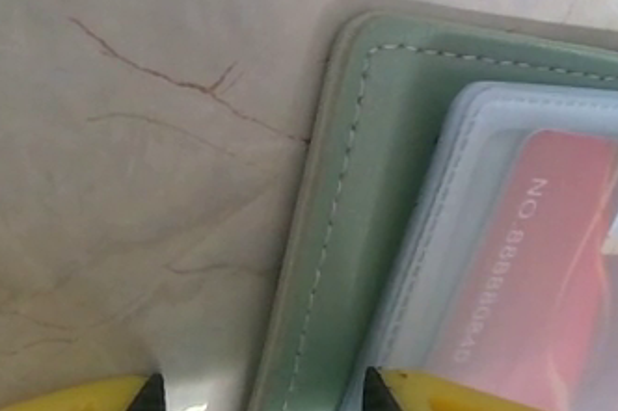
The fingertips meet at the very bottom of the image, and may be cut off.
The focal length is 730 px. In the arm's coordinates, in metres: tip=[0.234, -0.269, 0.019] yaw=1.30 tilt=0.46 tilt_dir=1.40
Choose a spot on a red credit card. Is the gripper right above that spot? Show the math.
Red credit card: at (577, 268)
Going straight down, the gripper lands at: (249, 389)
Offset right in the picture: about 0.044 m
Offset up in the picture: about 0.012 m
Picture right, in the arm's axes = (cos(yaw), sin(yaw)) = (cos(1.30), sin(1.30)) = (0.267, 0.964)
Picture up, in the arm's axes = (-sin(yaw), cos(yaw)) = (-0.964, 0.267)
Move = offset right * picture right + offset up * picture up = 0.044 * (0.267, 0.964) + 0.012 * (-0.964, 0.267) = (0.000, 0.046) m
Target = tip + move = (0.234, -0.269) + (0.000, 0.046) = (0.234, -0.223) m
Length of the move = sqrt(0.000^2 + 0.046^2) = 0.046 m
Lined up (within 0.02 m)? 0.046 >= 0.02, so no
